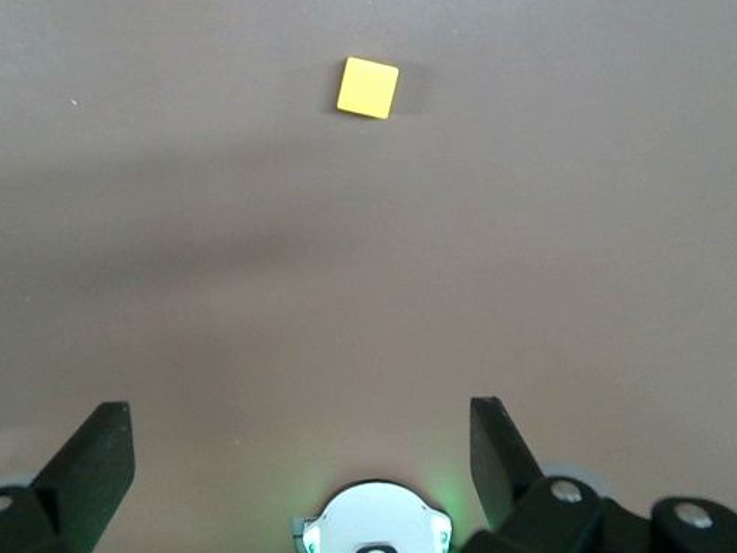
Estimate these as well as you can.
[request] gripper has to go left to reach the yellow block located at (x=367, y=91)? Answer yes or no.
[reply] No
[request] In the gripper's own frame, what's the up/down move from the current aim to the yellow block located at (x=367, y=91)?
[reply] Up: 11.7 cm
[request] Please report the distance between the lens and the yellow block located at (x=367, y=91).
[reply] About 56.5 cm
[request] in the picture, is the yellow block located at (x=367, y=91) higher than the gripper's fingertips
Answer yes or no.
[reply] Yes
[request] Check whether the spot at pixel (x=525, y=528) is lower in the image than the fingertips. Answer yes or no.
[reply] Yes
